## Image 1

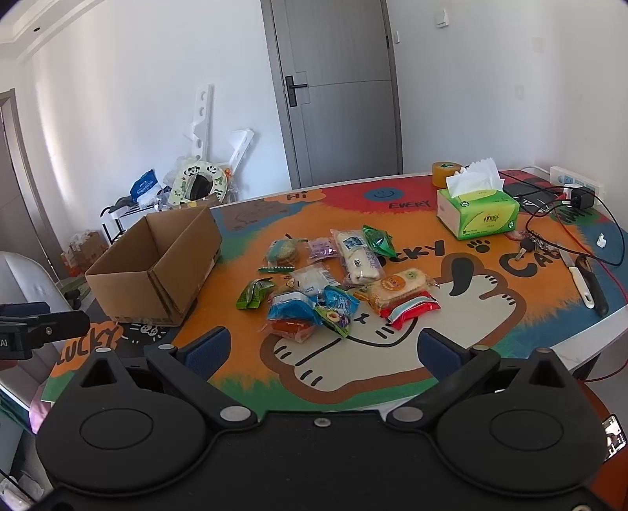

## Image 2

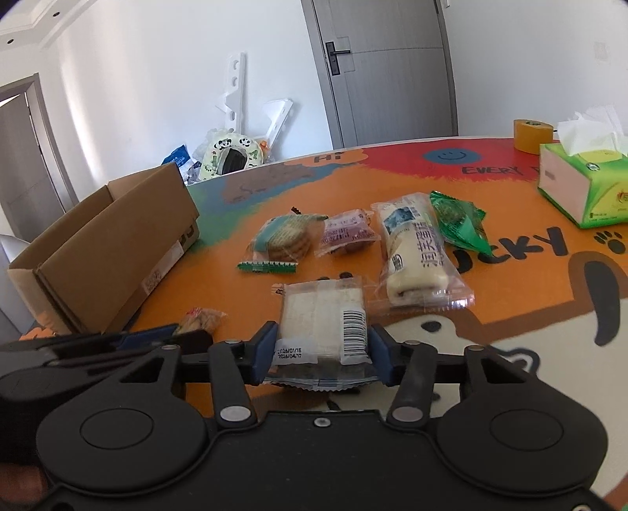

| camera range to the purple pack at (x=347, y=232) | 231 millimeters. |
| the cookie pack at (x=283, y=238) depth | 245 millimeters. |
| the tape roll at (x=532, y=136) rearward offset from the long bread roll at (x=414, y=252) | 186 millimeters. |
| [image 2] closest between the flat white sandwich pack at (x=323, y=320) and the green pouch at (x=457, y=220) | The flat white sandwich pack. |
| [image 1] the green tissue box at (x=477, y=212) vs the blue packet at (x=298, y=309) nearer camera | The blue packet. |
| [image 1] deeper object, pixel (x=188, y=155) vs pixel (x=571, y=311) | Pixel (x=188, y=155). |
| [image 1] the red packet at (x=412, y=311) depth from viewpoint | 323 millimeters. |
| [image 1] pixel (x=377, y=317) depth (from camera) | 345 millimeters. |
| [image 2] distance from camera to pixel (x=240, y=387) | 68 millimeters. |
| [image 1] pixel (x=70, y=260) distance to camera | 2005 millimeters. |
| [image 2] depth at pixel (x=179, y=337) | 165 millimeters. |
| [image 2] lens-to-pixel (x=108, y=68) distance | 1465 millimeters. |
